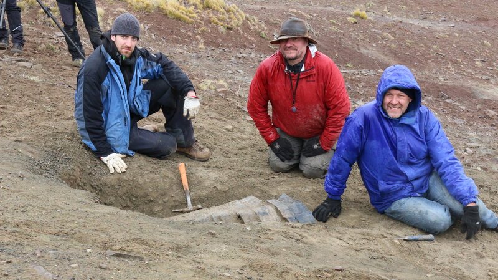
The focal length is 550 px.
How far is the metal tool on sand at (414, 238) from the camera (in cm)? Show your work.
Edge pixels: (398, 237), (434, 237)
Physical span ~ 30.0 cm
Apparent span = 434 - 398 = 36 px
Depth = focal length * physical span / apparent span = 550 * 30.0 / 36 = 458.3 cm
